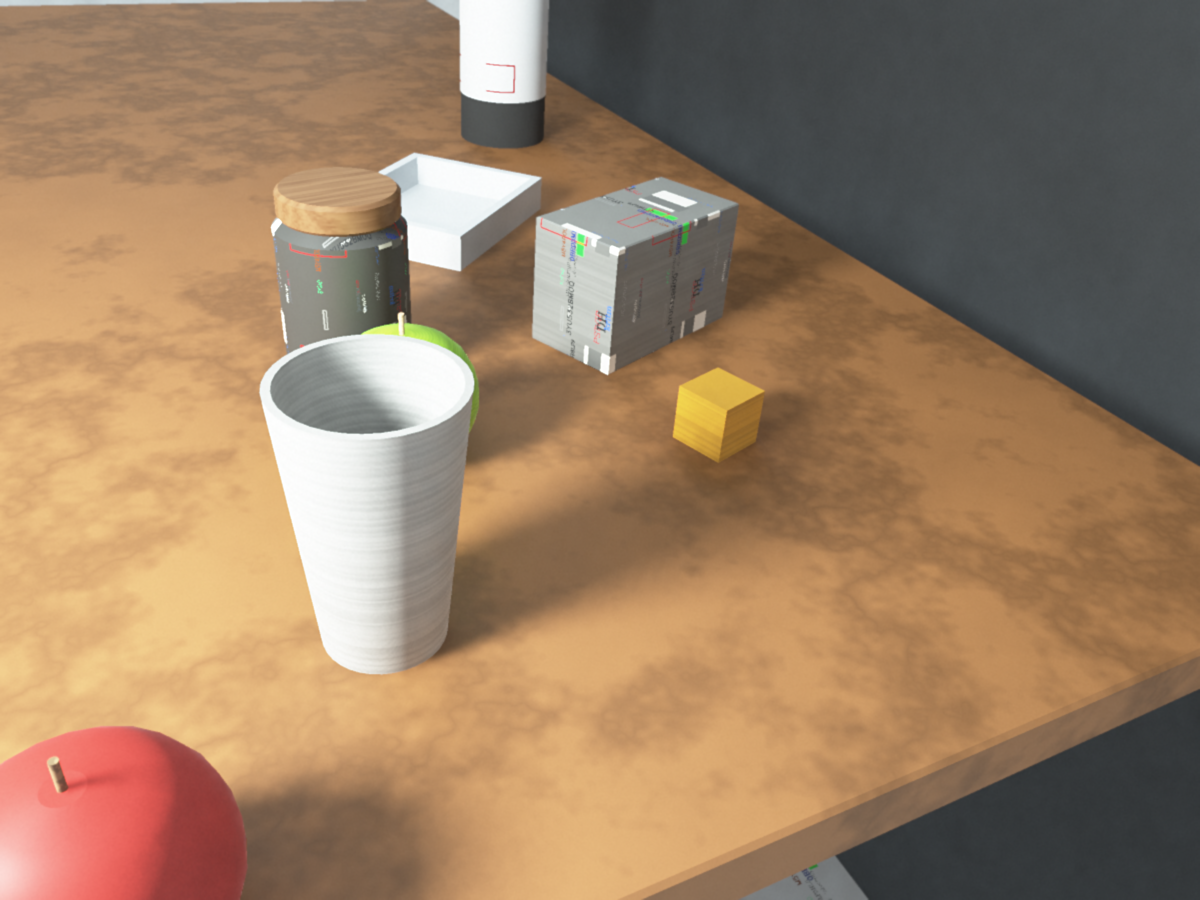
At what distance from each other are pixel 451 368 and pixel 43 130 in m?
0.700

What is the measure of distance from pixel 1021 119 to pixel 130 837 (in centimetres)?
67.3

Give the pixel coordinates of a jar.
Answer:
(340, 254)

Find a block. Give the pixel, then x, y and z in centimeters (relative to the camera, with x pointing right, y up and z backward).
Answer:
[718, 414], at (5.8, 1.7, -48.9)

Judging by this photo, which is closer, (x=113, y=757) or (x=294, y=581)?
(x=113, y=757)

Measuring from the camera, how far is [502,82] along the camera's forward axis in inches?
34.07

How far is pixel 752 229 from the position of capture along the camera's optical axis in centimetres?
77.3

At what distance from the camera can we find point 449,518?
34.4cm

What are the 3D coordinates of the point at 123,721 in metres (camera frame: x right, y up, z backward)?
(-0.163, -0.093, -0.344)

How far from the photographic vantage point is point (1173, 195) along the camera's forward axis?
0.596 metres

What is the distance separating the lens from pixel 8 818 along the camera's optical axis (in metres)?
0.234

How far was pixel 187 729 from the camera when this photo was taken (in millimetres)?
343

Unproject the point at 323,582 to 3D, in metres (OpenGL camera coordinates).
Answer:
(-0.095, -0.046, -0.345)

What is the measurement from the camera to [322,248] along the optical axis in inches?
18.96

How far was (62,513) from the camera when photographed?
43.3 cm

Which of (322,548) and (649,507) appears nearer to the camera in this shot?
(322,548)

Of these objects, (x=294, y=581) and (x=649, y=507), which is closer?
(x=294, y=581)

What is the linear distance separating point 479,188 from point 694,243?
26.5 centimetres

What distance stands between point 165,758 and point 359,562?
0.092m
